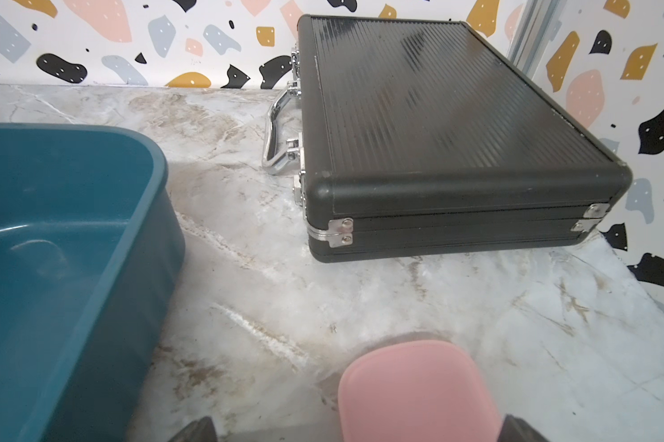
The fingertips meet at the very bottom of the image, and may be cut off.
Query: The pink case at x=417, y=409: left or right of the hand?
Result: Easy: right.
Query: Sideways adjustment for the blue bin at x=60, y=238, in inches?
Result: Should be 7.9 inches to the left.
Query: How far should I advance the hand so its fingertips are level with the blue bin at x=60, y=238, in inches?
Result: Around 4.8 inches to go.
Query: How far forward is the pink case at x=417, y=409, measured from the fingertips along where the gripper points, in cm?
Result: 4.8 centimetres in the pointing direction.
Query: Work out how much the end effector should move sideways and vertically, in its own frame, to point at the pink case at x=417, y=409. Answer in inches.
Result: It's 1.2 inches to the right and 1.8 inches down in the gripper's frame.
